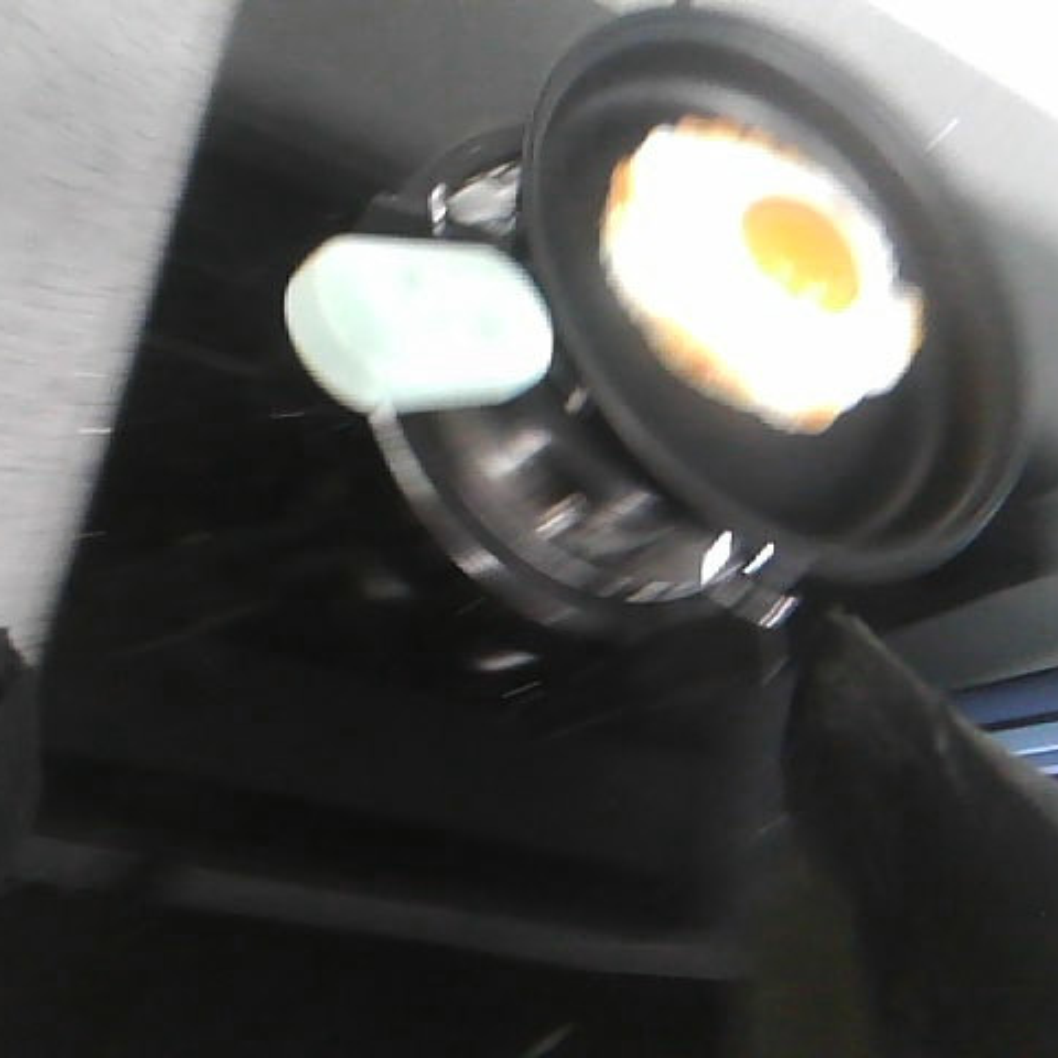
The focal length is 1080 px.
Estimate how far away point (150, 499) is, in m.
0.276
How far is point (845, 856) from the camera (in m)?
0.092
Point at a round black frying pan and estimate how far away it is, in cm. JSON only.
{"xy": [878, 497], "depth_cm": 30.2}
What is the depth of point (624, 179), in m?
0.300
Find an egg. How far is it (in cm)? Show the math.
Position in the image: (750, 270)
Endpoints: (633, 152), (874, 394)
Apparent size = √((874 − 633)² + (394 − 152)²) = 342 px
True size ≈ 9.8 cm
Distance from the camera = focal length × true size ÷ apparent size = 1080 × 9.8 ÷ 342 = 30.9 cm
